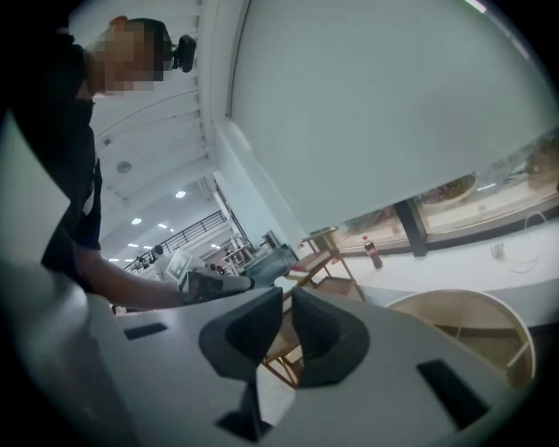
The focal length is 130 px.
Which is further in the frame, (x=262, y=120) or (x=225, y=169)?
(x=225, y=169)

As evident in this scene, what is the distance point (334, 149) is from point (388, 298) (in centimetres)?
83.8

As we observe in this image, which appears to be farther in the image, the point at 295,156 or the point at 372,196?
the point at 295,156

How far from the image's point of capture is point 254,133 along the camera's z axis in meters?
1.133

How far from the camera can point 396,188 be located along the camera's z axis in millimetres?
475

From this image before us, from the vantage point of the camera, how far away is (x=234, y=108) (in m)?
1.172

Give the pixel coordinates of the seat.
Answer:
(475,314)

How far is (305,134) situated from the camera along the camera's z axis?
0.728 m

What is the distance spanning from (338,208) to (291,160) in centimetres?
49.9

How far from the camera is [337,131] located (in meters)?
0.562

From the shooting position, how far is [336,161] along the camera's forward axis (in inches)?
26.03

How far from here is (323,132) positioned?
0.626 m

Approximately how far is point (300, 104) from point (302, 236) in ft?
3.431

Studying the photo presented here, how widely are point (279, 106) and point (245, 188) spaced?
94.2 cm

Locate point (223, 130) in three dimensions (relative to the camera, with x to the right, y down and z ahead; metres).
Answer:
(-0.700, -1.072, 1.297)

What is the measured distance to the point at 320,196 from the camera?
90.0 centimetres

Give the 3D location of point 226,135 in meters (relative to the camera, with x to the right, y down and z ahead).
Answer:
(-0.642, -0.984, 1.291)

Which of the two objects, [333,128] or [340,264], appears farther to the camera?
[340,264]
